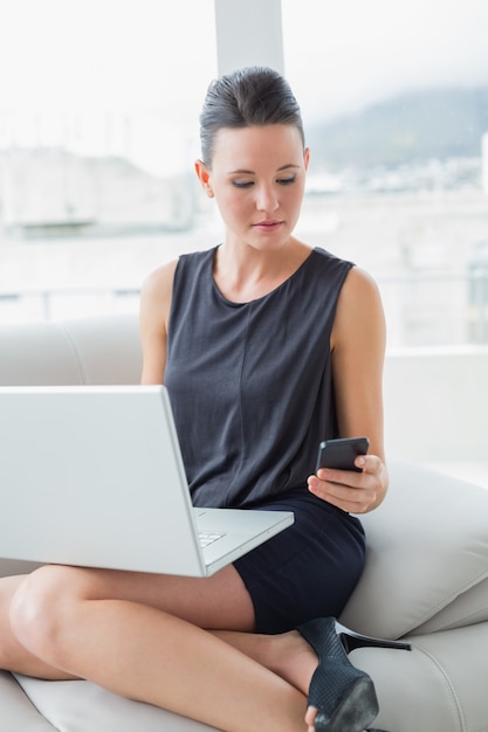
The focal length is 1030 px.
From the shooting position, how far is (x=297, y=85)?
3.25 metres

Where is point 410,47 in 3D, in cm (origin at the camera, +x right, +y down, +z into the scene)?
(55, -106, 342)

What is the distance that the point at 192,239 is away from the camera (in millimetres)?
4031

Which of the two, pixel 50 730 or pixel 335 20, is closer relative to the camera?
pixel 50 730

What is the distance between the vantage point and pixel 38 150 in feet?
13.0

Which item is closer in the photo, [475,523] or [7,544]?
[7,544]

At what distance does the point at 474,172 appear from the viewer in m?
3.61

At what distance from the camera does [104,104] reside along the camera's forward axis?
347 centimetres

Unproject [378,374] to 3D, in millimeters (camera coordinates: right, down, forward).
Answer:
(243, 16, 1857)

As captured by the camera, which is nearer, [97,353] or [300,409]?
[300,409]

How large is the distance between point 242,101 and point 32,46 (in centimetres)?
168

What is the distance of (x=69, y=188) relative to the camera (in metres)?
4.20

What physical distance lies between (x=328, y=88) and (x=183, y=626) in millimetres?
2242

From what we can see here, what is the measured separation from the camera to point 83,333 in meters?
2.33

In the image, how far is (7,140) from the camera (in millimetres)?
3936

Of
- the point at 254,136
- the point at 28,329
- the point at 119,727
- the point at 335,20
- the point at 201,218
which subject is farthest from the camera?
the point at 201,218

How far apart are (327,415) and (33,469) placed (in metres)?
0.63

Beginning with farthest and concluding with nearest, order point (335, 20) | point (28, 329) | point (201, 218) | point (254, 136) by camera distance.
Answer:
point (201, 218) → point (335, 20) → point (28, 329) → point (254, 136)

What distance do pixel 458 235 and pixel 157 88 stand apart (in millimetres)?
1303

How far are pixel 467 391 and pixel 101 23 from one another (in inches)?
78.1

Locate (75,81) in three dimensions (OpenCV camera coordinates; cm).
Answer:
(-55, -93, 335)

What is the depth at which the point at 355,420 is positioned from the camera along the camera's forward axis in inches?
73.0

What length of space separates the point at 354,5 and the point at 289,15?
0.26 m
